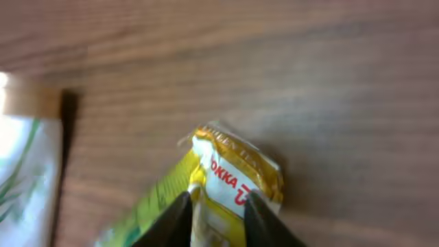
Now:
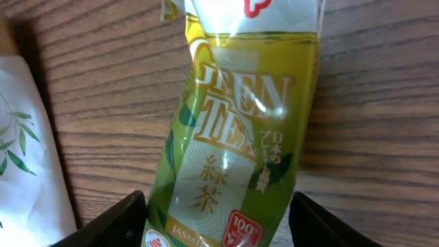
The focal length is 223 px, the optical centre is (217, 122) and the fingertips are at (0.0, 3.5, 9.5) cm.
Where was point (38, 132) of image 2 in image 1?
[46, 187]
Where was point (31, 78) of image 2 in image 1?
[61, 140]
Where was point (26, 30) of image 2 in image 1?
[72, 101]
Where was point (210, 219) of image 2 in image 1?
out of view
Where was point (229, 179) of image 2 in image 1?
out of view
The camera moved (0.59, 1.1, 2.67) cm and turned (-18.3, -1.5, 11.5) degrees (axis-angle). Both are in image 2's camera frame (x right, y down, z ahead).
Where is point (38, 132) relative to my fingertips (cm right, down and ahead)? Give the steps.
Same point in image 1: (46, 187)
Lens distortion: small
Without the rotation = (46, 187) rotated by (18.3, 1.5, -11.5) degrees = (73, 143)
Parallax in x = 73 - 38 = 35 px
Pixels from centre = 73 - 217 = -144 px
Depth = (focal length * move right - pixels from centre * move ahead) / parallax = (223 * 0.59 - (-144) * 2.67) / 35 = (131.57 - (-384.48)) / 35 = 516.05 / 35 = 14.7 cm
Right of the camera = (x - centre x) * depth / focal length = (38 - 217) * 14.7 / 223 = -11.8 cm
Down from the camera = (y - centre y) * depth / focal length = (132 - 122) * 14.7 / 223 = 0.7 cm
From the fingertips = (right, down, depth) - fingertips = (-11.8, 0.7, 14.7) - (0.0, 3.5, 9.5) = (-11.8, -2.8, 5.2) cm
Between the fingers? no
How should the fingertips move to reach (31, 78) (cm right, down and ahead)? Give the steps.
Same point in image 1: (61, 140)
Lens distortion: small
Without the rotation = (61, 140) rotated by (18.3, 1.5, -11.5) degrees = (69, 99)
Parallax in x = 69 - 31 = 38 px
Pixels from centre = 69 - 217 = -148 px
Depth = (focal length * move right - pixels from centre * move ahead) / parallax = (223 * 0.59 - (-148) * 2.67) / 38 = (131.57 - (-395.16)) / 38 = 526.73 / 38 = 13.9 cm
Right of the camera: about -11.8 cm
Down from the camera: about -2.8 cm
From the fingertips = (right, down, depth) - fingertips = (-11.8, -2.8, 13.9) - (0.0, 3.5, 9.5) = (-11.8, -6.3, 4.4) cm
Between the fingers? no
